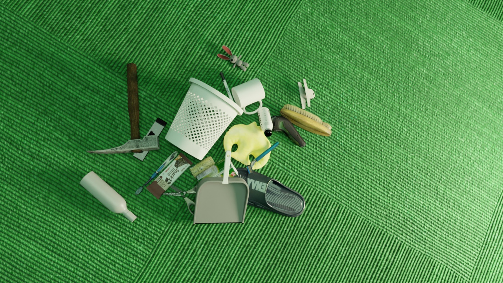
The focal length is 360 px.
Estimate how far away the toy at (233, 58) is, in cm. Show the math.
Edge pixels: (218, 53), (245, 70)
Physical span parallel to the image plane ≈ 11.1 cm
Apparent span = √((245 − 218)² + (70 − 53)²) = 32 px
Distance = focal length × physical span ÷ apparent span = 360 × 11.1 ÷ 32 = 124.9 cm
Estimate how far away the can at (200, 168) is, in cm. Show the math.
Edge pixels: (191, 173), (213, 159)
Physical span parallel to the image plane ≈ 8.4 cm
Apparent span = √((213 − 191)² + (173 − 159)²) = 26 px
Distance = focal length × physical span ÷ apparent span = 360 × 8.4 ÷ 26 = 116.3 cm
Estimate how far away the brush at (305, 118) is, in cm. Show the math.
Edge pixels: (281, 108), (331, 132)
Physical span parallel to the image plane ≈ 19.2 cm
Apparent span = √((331 − 281)² + (132 − 108)²) = 55 px
Distance = focal length × physical span ÷ apparent span = 360 × 19.2 ÷ 55 = 125.7 cm
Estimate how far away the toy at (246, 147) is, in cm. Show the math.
Edge pixels: (223, 144), (271, 144)
Physical span parallel to the image plane ≈ 15.9 cm
Apparent span = 271 − 223 = 48 px
Distance = focal length × physical span ÷ apparent span = 360 × 15.9 ÷ 48 = 119.2 cm
